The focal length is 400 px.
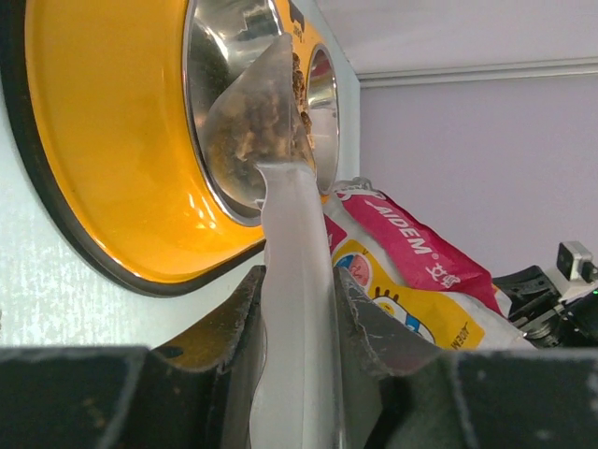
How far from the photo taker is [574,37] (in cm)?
68.1

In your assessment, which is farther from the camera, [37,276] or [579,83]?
[579,83]

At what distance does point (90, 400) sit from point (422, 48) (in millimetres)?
819

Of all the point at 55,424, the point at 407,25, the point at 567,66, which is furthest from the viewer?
the point at 567,66

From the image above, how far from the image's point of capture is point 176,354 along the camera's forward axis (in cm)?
7.2

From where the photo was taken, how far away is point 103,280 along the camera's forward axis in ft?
0.598

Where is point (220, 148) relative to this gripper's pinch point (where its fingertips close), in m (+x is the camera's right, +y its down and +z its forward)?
(-0.033, -0.049, 0.013)

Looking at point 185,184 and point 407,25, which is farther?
point 407,25

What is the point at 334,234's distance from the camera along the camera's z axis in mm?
510

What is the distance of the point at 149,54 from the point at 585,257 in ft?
1.834

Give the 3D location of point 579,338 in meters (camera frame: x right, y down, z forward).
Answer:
(0.385, 0.156, 0.535)

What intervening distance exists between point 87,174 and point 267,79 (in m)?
0.079

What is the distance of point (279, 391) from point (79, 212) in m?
0.114

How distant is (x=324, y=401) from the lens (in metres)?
0.101

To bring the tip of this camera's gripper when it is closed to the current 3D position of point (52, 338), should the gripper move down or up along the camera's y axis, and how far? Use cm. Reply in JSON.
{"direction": "down", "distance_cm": 2.6}

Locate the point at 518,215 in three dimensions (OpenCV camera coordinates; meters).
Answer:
(0.486, -0.019, 0.874)

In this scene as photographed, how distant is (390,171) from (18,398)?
0.959m

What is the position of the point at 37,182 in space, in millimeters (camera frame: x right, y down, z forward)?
(-96, -15, 149)

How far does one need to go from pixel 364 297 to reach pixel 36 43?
0.137 metres

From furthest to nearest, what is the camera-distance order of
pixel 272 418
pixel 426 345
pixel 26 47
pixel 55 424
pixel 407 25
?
pixel 407 25 > pixel 26 47 > pixel 272 418 > pixel 426 345 > pixel 55 424

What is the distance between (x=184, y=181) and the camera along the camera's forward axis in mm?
165

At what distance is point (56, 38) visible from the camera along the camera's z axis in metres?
0.137

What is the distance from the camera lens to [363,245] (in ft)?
1.559

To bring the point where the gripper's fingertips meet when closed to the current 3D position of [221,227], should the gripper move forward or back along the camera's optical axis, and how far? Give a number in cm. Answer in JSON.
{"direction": "forward", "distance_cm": 3.5}

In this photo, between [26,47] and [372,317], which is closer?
[372,317]

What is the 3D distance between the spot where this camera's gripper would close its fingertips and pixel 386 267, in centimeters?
31.8

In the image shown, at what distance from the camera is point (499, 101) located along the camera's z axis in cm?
86.5
